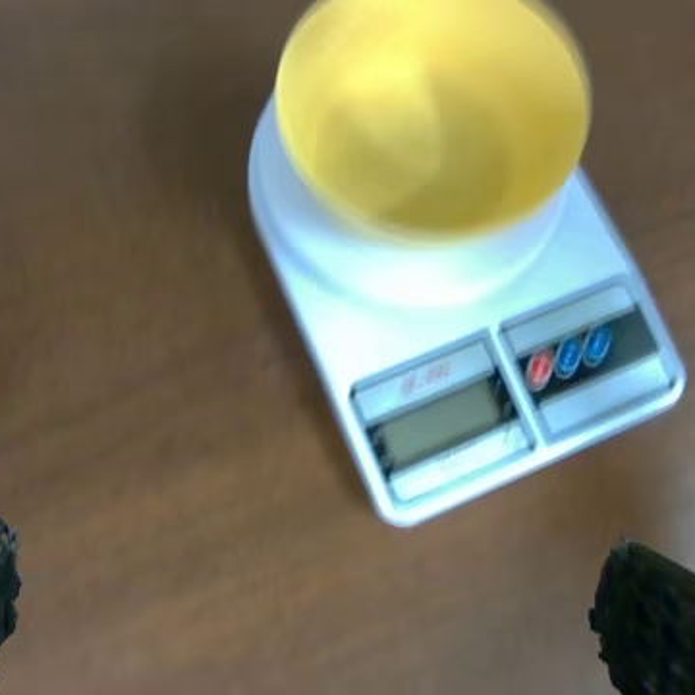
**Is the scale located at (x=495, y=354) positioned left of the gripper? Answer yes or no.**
no

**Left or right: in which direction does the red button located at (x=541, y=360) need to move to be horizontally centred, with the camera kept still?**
left

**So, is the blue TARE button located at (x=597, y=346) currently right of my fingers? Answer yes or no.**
yes

